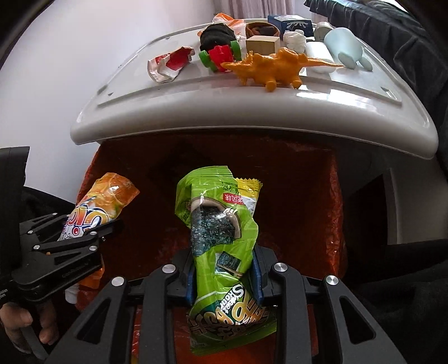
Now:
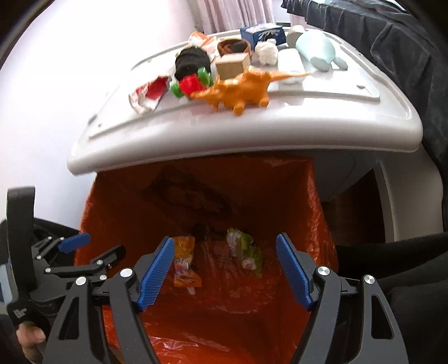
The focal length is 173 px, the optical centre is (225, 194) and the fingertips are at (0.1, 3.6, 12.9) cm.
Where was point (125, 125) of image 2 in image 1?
[139, 94]
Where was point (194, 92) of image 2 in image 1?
[224, 63]
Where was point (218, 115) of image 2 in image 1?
[247, 89]
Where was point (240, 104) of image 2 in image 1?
[272, 80]
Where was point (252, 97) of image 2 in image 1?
[284, 78]
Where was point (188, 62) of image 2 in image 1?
[216, 36]
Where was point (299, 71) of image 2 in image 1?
[330, 61]
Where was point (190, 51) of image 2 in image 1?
[218, 27]
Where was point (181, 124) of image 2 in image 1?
[203, 95]
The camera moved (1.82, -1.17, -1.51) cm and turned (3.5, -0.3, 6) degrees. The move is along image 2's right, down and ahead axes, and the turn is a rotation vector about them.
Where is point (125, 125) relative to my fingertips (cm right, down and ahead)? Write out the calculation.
In image 1: (139, 94)
Lens distortion: too large to triangulate
Depth ≈ 21.8 cm
Right of the camera ≈ -15.4 cm
Down from the camera ≈ -10.6 cm
Offset = (right, down, depth) - fingertips = (-15.4, -10.6, 21.8) - (0.1, 3.6, 12.9) = (-15.5, -14.2, 8.9) cm
Would closing now pinch that exact spot? no
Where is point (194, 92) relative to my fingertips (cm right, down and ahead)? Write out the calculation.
In image 1: (224, 63)
Lens distortion: too large to triangulate
Depth ≈ 14.7 cm
Right of the camera ≈ -3.1 cm
Down from the camera ≈ -10.0 cm
Offset = (right, down, depth) - fingertips = (-3.1, -10.0, 14.7) - (0.1, 3.6, 12.9) = (-3.2, -13.6, 1.8) cm
Would closing now pinch that exact spot? no
